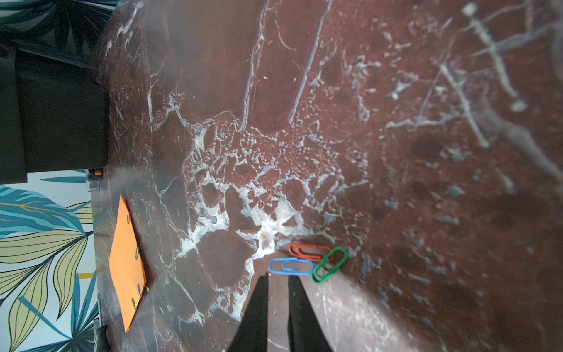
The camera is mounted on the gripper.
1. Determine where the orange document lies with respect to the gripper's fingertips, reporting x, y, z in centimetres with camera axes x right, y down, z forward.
(-26.4, 9.9, 25.1)
